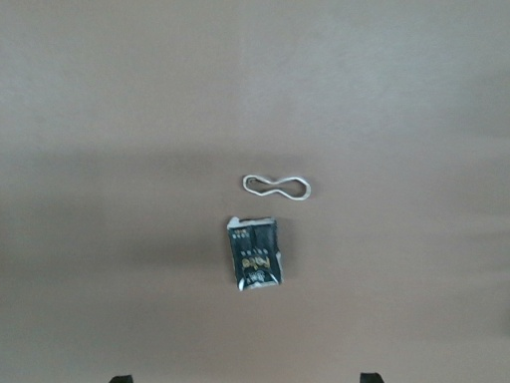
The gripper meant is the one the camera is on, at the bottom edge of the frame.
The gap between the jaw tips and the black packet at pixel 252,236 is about 0.257 m.
